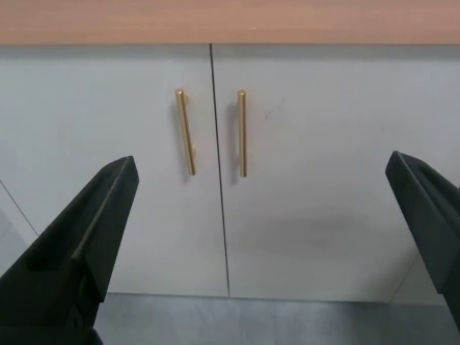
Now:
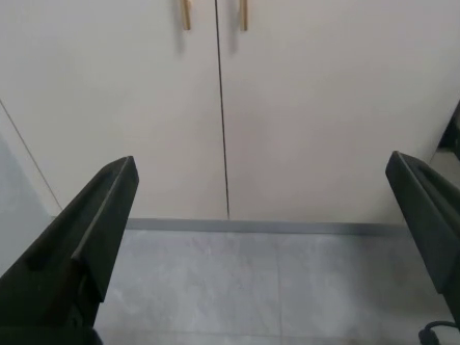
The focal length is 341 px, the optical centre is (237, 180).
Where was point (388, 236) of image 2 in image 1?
[377, 303]
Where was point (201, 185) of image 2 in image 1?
[204, 274]
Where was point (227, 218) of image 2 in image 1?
[227, 295]
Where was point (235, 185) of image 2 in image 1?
[235, 275]
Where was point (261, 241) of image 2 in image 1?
[259, 308]
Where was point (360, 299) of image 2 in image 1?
out of view
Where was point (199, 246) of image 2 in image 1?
[202, 313]
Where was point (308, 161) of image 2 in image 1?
[302, 260]
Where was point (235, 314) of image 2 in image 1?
out of view
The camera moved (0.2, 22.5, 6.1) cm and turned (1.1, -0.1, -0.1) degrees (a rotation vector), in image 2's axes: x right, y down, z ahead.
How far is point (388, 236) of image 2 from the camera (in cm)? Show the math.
In image 1: (377, 303)
Lens distortion: small
With the camera's turn undone = (377, 303) rotated by (-1.1, 0.1, 0.1) degrees = (378, 311)
Disparity in y = 311 - 236 = 75 px
Pixels from centre = 311 - 180 = 131 px
Depth = (focal length · move down - pixels from centre · move ahead) / disparity = (341 · 22.5 - 131 · 6.1) / 75 = (7672.5 - 799.1) / 75 = 6873.4 / 75 = 91.6 cm
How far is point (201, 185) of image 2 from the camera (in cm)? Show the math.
In image 1: (204, 274)
Lens distortion: small
With the camera's turn undone = (204, 274) rotated by (-1.1, 0.1, 0.1) degrees = (204, 281)
Disparity in y = 281 - 185 = 96 px
Pixels from centre = 281 - 180 = 101 px
Depth = (focal length · move down - pixels from centre · move ahead) / disparity = (341 · 22.5 - 101 · 6.1) / 96 = (7672.5 - 616.1) / 96 = 7056.4 / 96 = 73.5 cm
